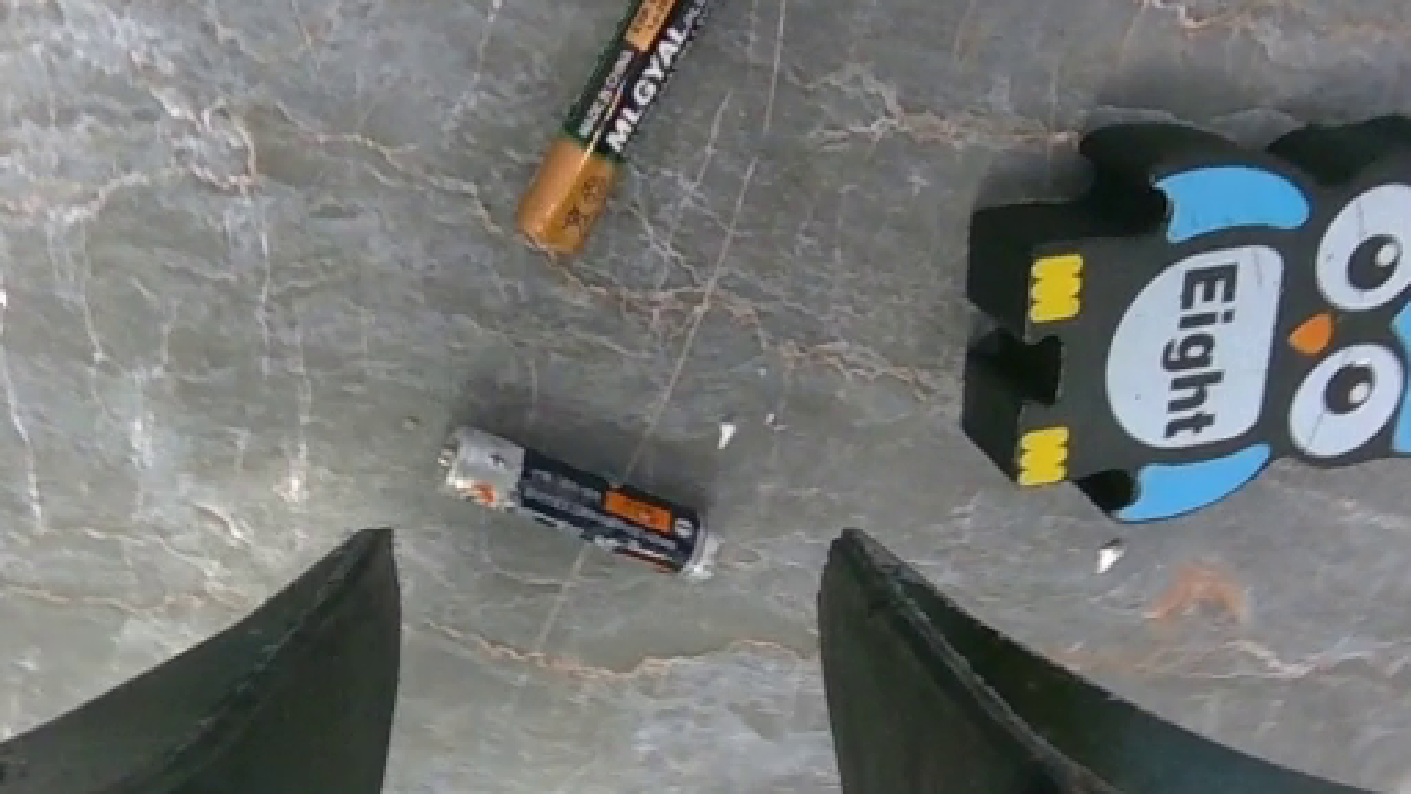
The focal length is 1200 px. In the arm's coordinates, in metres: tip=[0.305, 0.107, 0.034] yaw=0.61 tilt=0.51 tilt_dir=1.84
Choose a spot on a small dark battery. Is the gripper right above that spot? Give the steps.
Small dark battery: at (582, 503)
Where the gripper would land: (585, 481)
Offset right in the image: about -0.001 m
Offset up in the image: about -0.003 m
Image right, in the arm's axes = (cos(yaw), sin(yaw)) = (cos(0.61), sin(0.61)) = (0.820, 0.573)
Image up, in the arm's axes = (-sin(yaw), cos(yaw)) = (-0.573, 0.820)
Move = offset right * image right + offset up * image up = -0.001 * (0.820, 0.573) + (-0.003) * (-0.573, 0.820) = (0.001, -0.003) m
Goal = tip + move = (0.305, 0.107) + (0.001, -0.003) = (0.306, 0.104) m
Length of the move = sqrt(0.001^2 + (-0.003)^2) = 0.003 m
Lined up (within 0.02 m)? 0.003 < 0.02, so yes
